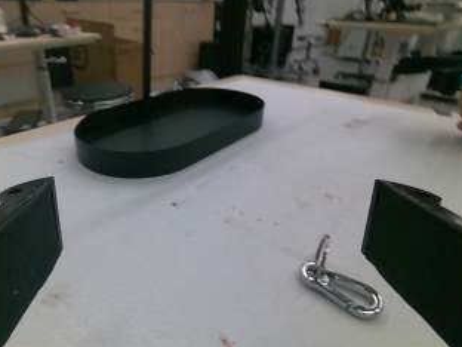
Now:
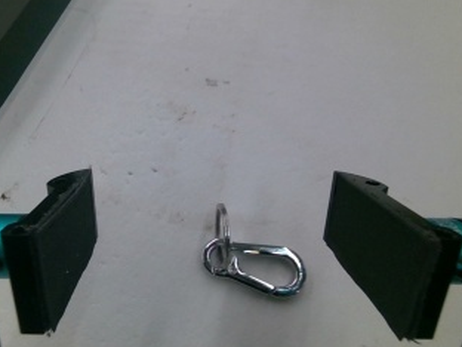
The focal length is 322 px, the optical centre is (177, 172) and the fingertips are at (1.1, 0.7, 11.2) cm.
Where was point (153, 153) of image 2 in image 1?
[278, 215]
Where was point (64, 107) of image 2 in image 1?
[225, 179]
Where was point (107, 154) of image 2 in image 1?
[246, 207]
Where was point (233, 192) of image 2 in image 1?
[332, 248]
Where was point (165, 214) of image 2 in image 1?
[278, 245]
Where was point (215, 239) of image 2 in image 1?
[313, 263]
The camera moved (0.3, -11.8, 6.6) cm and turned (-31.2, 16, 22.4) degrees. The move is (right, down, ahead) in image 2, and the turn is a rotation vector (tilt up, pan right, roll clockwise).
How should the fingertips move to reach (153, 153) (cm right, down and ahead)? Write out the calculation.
In image 1: (278, 215)
Lens distortion: small
Without the rotation = (278, 215) rotated by (31.2, -16, -22.4) degrees = (163, 9)
Shift in y = 9 − 153 = -144 px
Pixels from centre = 9 − 172 = -163 px
Depth = (focal length × move down − pixels from centre × move ahead) ÷ shift = (322 × (-11.8) − (-163) × 6.6) ÷ (-144) = (-3799.6 − (-1075.8)) ÷ (-144) = -2723.8 ÷ (-144) = 18.9 cm
Right of the camera = (x − centre x) × depth ÷ focal length = (153 − 177) × 18.9 ÷ 322 = -1.4 cm
Down from the camera = (y − centre y) × depth ÷ focal length = (153 − 172) × 18.9 ÷ 322 = -1.1 cm
From the fingertips = (right, down, depth) − fingertips = (-1.4, -1.1, 18.9) − (1.1, 0.7, 11.2) = (-2.5, -1.8, 7.7) cm
Would the fingertips close on that exact spot? no
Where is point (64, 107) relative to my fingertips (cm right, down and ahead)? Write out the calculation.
In image 1: (225, 179)
Lens distortion: small
Without the rotation = (225, 179) rotated by (31.2, -16, -22.4) degrees = (95, -13)
Shift in y = -13 − 107 = -120 px
Pixels from centre = -13 − 172 = -185 px
Depth = (focal length × move down − pixels from centre × move ahead) ÷ shift = (322 × (-11.8) − (-185) × 6.6) ÷ (-120) = (-3799.6 − (-1221)) ÷ (-120) = -2578.6 ÷ (-120) = 21.5 cm
Right of the camera = (x − centre x) × depth ÷ focal length = (64 − 177) × 21.5 ÷ 322 = -7.5 cm
Down from the camera = (y − centre y) × depth ÷ focal length = (107 − 172) × 21.5 ÷ 322 = -4.3 cm
From the fingertips = (right, down, depth) − fingertips = (-7.5, -4.3, 21.5) − (1.1, 0.7, 11.2) = (-8.6, -5.0, 10.3) cm
Would the fingertips close on that exact spot? no
